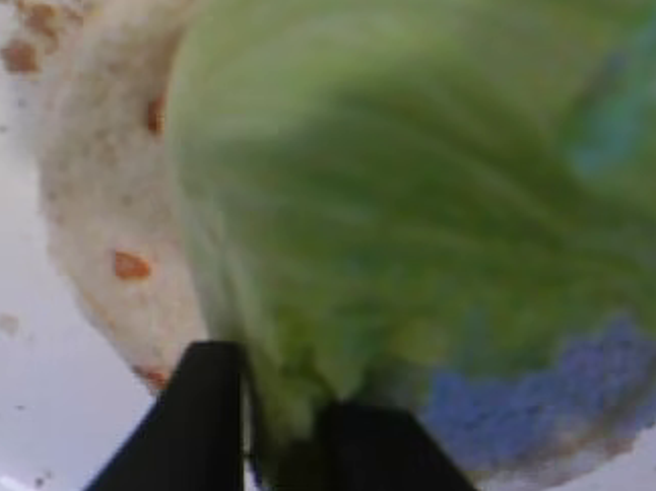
I need to know: is the point at [135, 307] over 13in from the camera?
Answer: No.
The point at [122, 481] or the point at [191, 35]: which one is nearer the camera?
Answer: The point at [122, 481].
Camera distance of the point at [589, 455]?
Answer: 5.6in.
